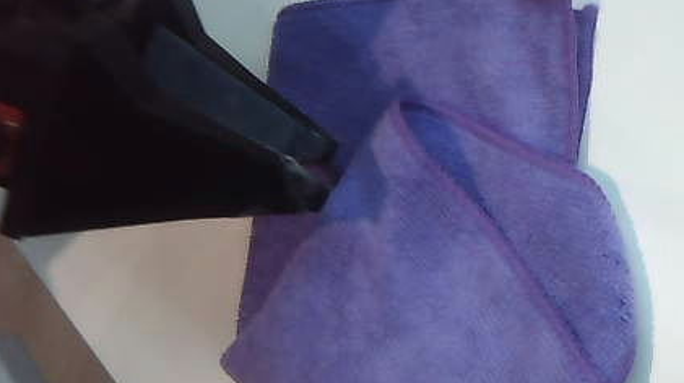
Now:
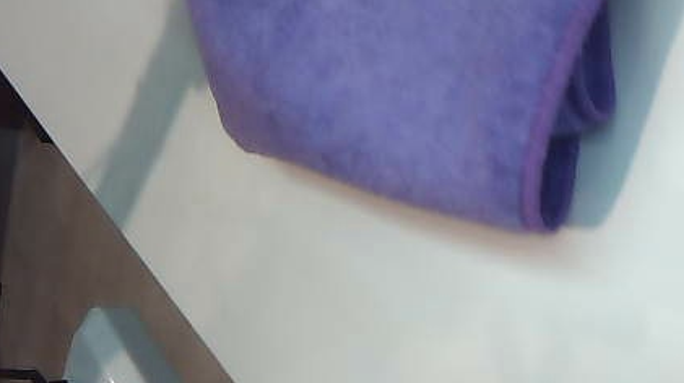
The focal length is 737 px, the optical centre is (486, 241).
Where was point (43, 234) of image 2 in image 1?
out of view
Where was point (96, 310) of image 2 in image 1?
out of view
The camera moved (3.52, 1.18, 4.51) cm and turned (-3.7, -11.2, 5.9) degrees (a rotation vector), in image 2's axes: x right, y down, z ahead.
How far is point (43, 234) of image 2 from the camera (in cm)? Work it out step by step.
In image 1: out of view, so can't triangulate
Depth ≈ 293.9 cm
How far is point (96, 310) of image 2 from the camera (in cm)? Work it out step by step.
In image 1: out of view, so can't triangulate
Depth ≈ 48.6 cm
